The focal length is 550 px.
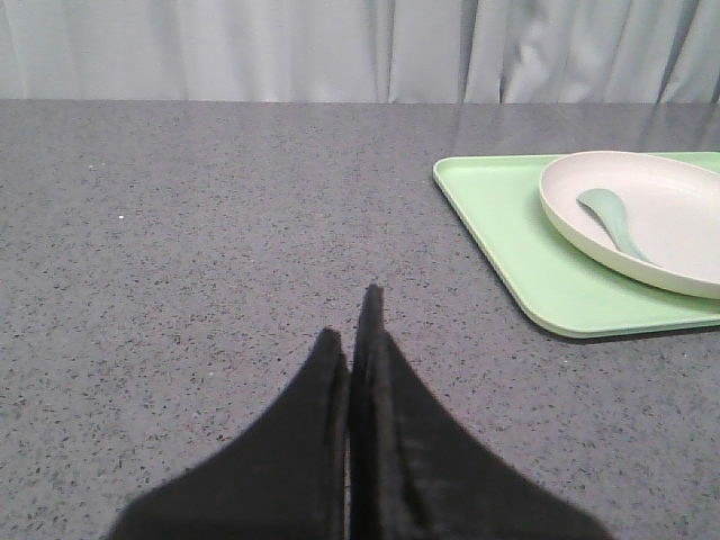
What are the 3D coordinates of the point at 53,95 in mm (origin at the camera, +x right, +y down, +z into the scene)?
(-366, -179, 663)

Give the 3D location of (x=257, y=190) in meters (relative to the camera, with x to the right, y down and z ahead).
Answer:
(-0.097, -0.051, 0.517)

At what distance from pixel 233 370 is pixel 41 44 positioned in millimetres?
513

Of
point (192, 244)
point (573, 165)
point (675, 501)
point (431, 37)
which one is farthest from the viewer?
point (431, 37)

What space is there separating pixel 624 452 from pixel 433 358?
0.116 metres

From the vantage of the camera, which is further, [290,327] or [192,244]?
[192,244]

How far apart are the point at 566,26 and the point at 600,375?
0.559m

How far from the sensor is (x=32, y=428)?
288mm

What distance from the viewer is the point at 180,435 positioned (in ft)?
0.954

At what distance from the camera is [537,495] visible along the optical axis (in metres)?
0.065

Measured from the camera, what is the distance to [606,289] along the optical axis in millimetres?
421

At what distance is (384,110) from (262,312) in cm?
42.6

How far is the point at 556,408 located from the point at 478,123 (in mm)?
464

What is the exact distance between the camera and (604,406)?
328mm

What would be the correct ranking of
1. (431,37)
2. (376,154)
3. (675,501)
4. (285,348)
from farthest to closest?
1. (431,37)
2. (376,154)
3. (285,348)
4. (675,501)

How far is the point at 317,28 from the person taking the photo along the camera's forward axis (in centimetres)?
68.4

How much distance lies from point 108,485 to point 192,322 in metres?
0.117

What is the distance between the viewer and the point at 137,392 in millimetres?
312

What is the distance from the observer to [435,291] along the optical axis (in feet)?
1.336

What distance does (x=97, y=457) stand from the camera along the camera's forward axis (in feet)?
0.911

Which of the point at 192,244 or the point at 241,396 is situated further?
the point at 192,244

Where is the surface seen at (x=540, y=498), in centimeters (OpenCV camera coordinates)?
(2.1, 2.9, 6.4)

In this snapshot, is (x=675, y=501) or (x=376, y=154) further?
(x=376, y=154)
